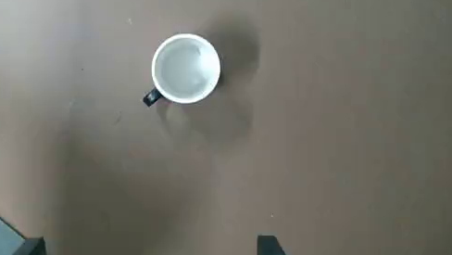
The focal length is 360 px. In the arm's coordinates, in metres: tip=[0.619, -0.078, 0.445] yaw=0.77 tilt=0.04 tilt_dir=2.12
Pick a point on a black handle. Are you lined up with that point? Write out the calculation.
Black handle: at (152, 97)
Spot straight below the gripper: (167, 127)
Gap right in the image ≈ -0.021 m
Gap up in the image ≈ 0.051 m
Image right, in the arm's axes = (cos(yaw), sin(yaw)) = (cos(0.77), sin(0.77)) = (0.718, 0.696)
Image up, in the arm's axes = (-sin(yaw), cos(yaw)) = (-0.696, 0.718)
Move = gap right · image right + gap up · image up = -0.021 · (0.718, 0.696) + 0.051 · (-0.696, 0.718) = (-0.051, 0.022) m
Goal = tip + move = (0.619, -0.078) + (-0.051, 0.022) = (0.568, -0.056) m
Length of the move = √((-0.051)² + 0.022²) = 0.056 m
Lined up (within 0.02 m)? 0.056 ≥ 0.02, so no
